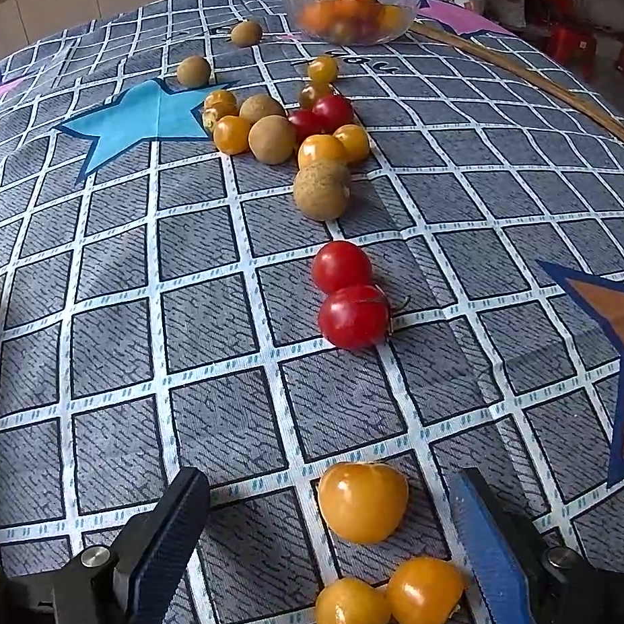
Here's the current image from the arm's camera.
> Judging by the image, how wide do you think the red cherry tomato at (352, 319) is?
24 mm
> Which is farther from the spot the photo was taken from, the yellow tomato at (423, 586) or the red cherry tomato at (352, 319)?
the red cherry tomato
